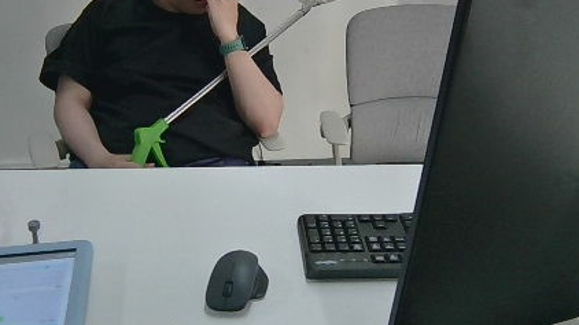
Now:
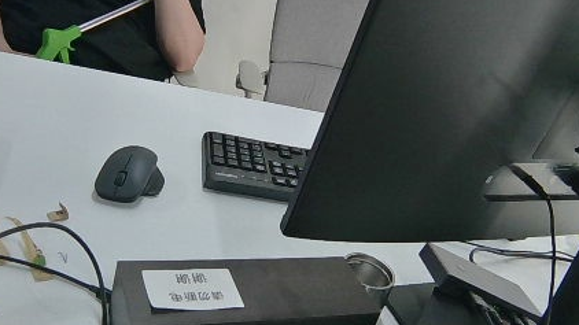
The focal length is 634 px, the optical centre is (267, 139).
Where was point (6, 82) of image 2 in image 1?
[110, 202]
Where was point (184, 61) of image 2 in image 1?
[267, 126]
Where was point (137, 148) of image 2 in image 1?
[238, 253]
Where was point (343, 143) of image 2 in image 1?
[429, 265]
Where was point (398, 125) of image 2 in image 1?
[480, 238]
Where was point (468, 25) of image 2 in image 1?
[530, 139]
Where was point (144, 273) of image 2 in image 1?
out of view
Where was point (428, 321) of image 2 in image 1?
out of view
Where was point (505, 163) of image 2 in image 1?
out of view
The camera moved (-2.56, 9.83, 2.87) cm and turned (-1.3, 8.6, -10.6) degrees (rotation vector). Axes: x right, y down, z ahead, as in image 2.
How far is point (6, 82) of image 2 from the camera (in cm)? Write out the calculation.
Match in image 1: (110, 202)
Lens distortion: small
Corrected for the turn = (110, 202) rotated by (1.3, -8.6, 10.6) degrees = (-3, 150)
Disparity in y = 150 - 82 = 68 px
Pixels from centre = 150 - 139 = 11 px
Depth = (focal length × move down - pixels from centre × move ahead) / disparity = (634 × 9.83 - 11 × 2.87) / 68 = (6232.22 - 31.57) / 68 = 6200.65 / 68 = 91.2 cm
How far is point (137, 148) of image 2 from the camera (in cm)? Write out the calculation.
Match in image 1: (238, 253)
Lens distortion: small
Corrected for the turn = (238, 253) rotated by (1.3, -8.6, 10.6) degrees = (122, 224)
Disparity in y = 224 - 148 = 76 px
Pixels from centre = 224 - 139 = 85 px
Depth = (focal length × move down - pixels from centre × move ahead) / disparity = (634 × 9.83 - 85 × 2.87) / 76 = (6232.22 - 243.95) / 76 = 5988.27 / 76 = 78.8 cm
